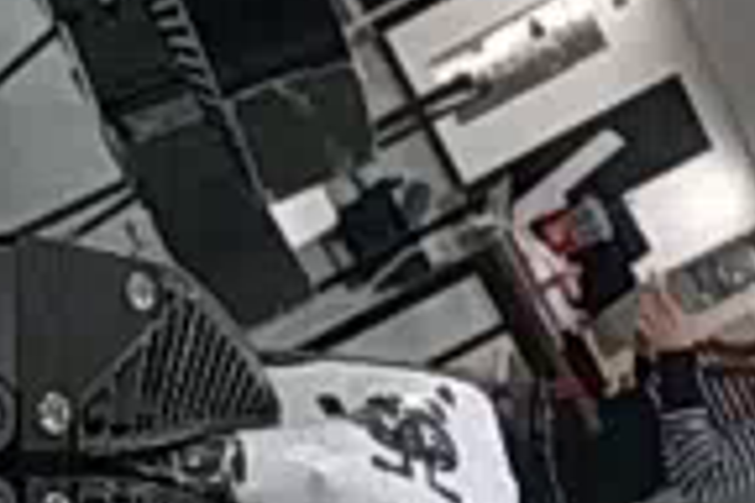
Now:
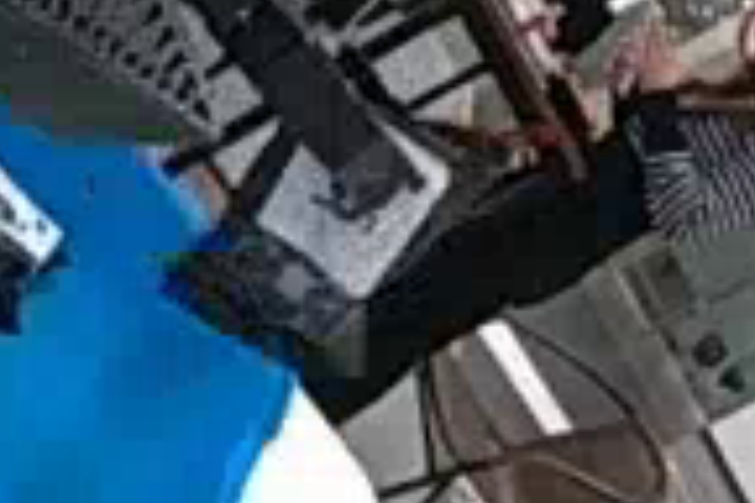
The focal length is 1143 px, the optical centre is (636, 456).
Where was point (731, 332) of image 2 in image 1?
out of view
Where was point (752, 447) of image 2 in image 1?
out of view
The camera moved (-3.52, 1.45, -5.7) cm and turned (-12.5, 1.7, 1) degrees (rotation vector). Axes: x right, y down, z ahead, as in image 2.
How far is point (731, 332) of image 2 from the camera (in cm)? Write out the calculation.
Same point in image 1: out of view, so can't triangulate
Depth by eye ≈ 646.7 cm
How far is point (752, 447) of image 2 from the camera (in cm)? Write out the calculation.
Same point in image 1: out of view, so can't triangulate
Depth by eye ≈ 651.8 cm
